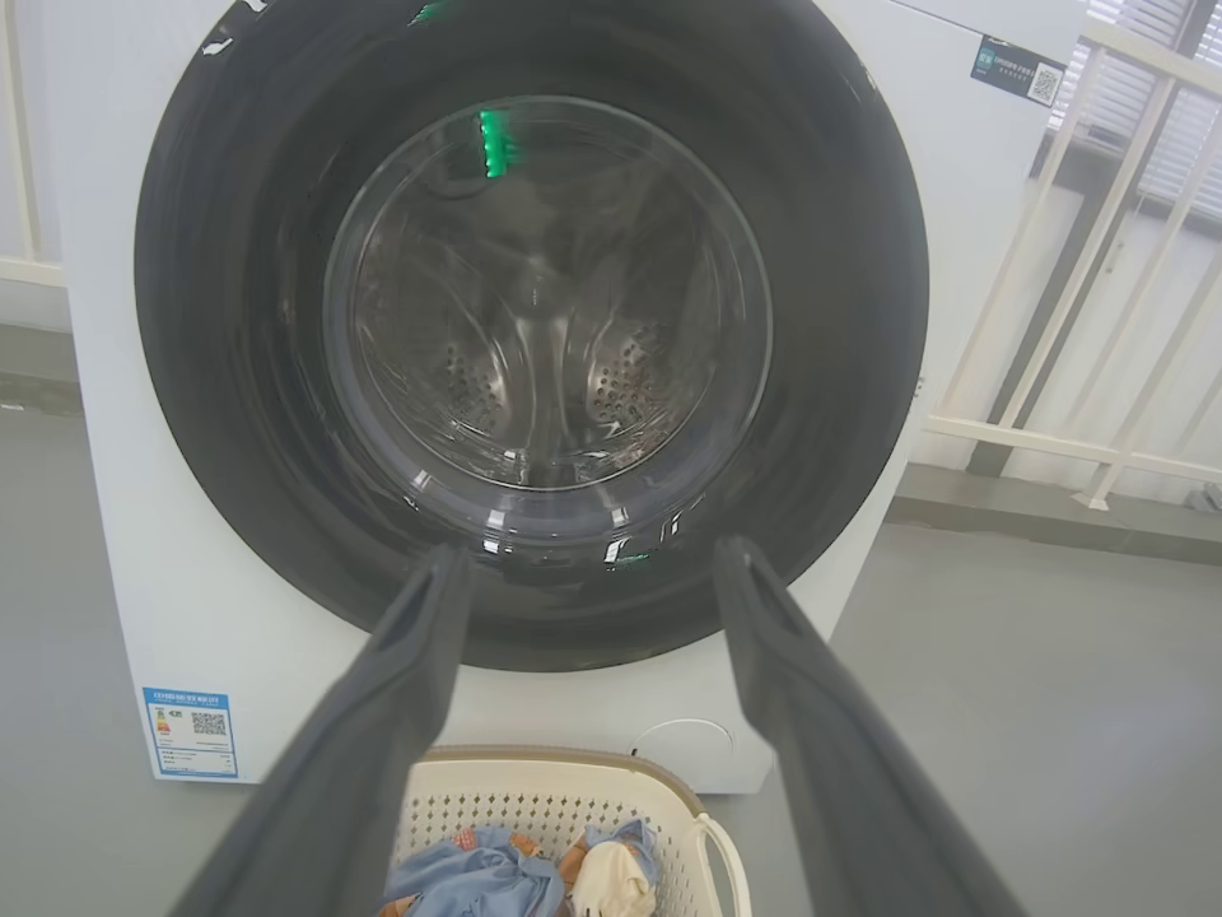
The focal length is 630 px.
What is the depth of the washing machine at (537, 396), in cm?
43.8
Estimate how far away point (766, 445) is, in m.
0.45
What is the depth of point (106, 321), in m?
0.37
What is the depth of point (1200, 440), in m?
1.66
